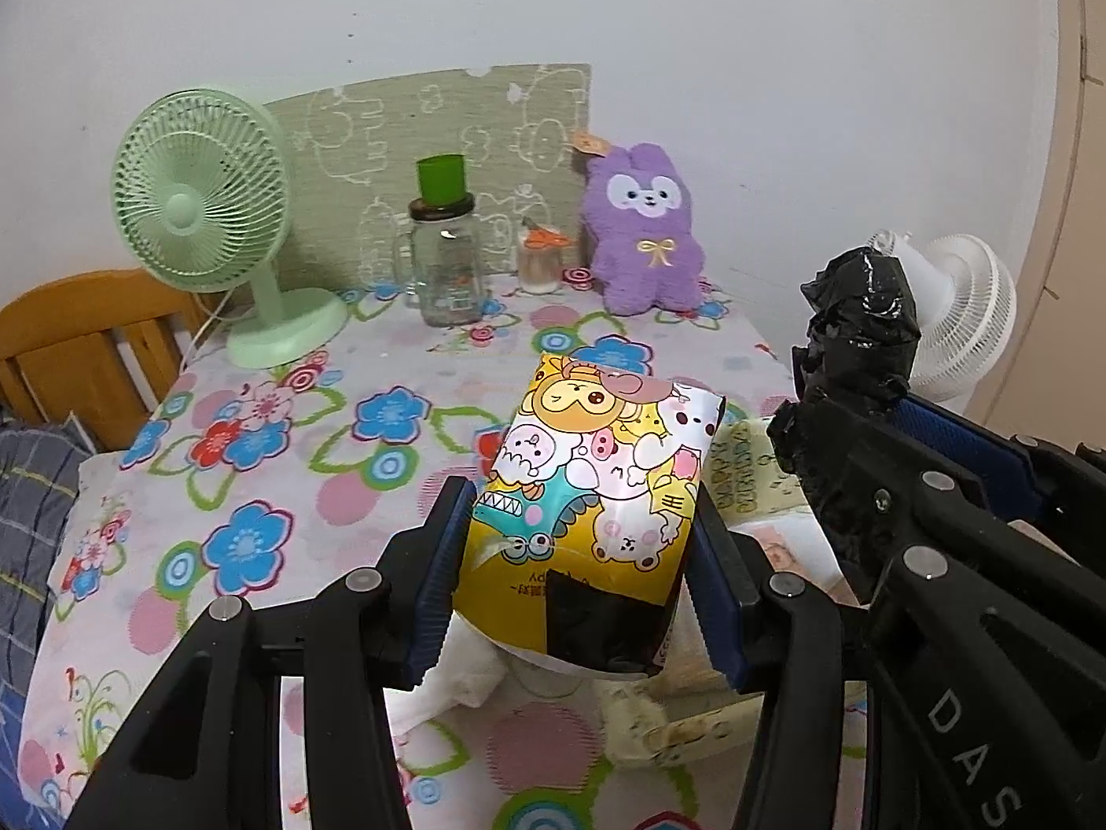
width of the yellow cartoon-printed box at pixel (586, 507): 47 millimeters
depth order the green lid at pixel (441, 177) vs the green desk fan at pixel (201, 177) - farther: the green lid
